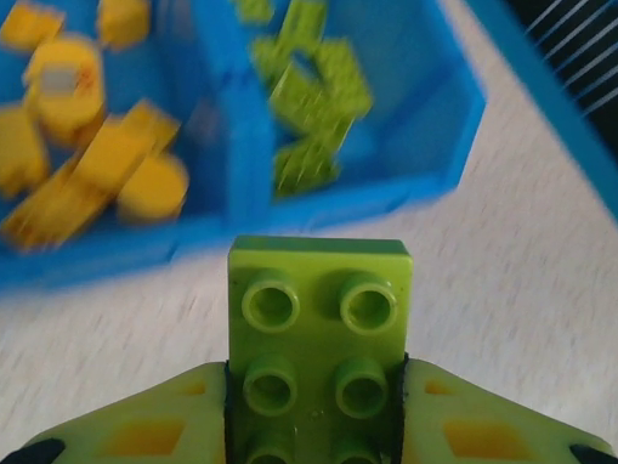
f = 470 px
Operator: closer one? the point at (566, 431) / the point at (356, 215)
Robot: The point at (566, 431) is nearer.
Operator: Does the camera see the point at (521, 396) at a greater distance than the point at (160, 247)?
Robot: yes
Operator: camera to the point at (588, 194) distance pls
(in centimetres) Roughly is fine.
Robot: Estimated at 45 cm.
Operator: How far is the point at (429, 12) from me, looking through this camera? (in centimetres) Roughly is fine.
Robot: About 31 cm.
Operator: So how far away from us is the point at (102, 32) in this picture? (in centimetres) Roughly is fine.
Robot: Roughly 32 cm.
Operator: How far does the point at (521, 396) sit from the point at (102, 32)? (in centimetres) Roughly is fine.
Robot: Straight line: 40 cm.
